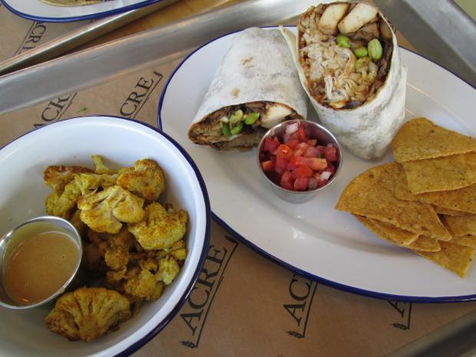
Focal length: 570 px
<question>Is pixel (302,51) out past 690 millimetres from the camera? Write 1 for yes and 0 for no.</question>
<answer>0</answer>
<question>Is pixel (27,286) out past 150 millimetres from the camera? Write 1 for yes and 0 for no.</question>
<answer>1</answer>
<question>Is the tortilla chip seen at (389,205) out past 280 millimetres from the camera? Write 1 for yes and 0 for no.</question>
<answer>1</answer>
<question>Is the diced tomato salsa out past 750 millimetres from the camera? Write 1 for yes and 0 for no.</question>
<answer>0</answer>
<question>Is the wrap half seen at (249,92) out past 200 millimetres from the camera? Write 1 for yes and 0 for no.</question>
<answer>1</answer>
<question>Is pixel (424,278) out past 200 millimetres from the camera? Write 1 for yes and 0 for no.</question>
<answer>1</answer>
<question>Does the gap between the lens and pixel (385,98) exceed 900 millimetres? Write 1 for yes and 0 for no.</question>
<answer>0</answer>
<question>What is the distance between the tortilla chip seen at (389,205) and the wrap half seen at (249,92), measured point to point? Roughly is fine.</question>
<answer>140 millimetres.</answer>
